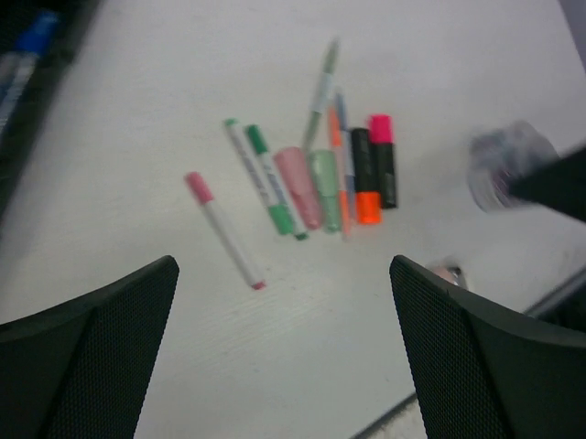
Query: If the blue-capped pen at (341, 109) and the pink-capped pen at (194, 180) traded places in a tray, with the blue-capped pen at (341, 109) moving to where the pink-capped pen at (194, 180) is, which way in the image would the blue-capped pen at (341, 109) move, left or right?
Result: Left.
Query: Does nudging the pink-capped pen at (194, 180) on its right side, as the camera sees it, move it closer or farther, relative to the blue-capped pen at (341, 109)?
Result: Farther.
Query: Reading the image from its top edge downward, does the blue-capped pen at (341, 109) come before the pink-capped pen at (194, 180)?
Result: Yes.
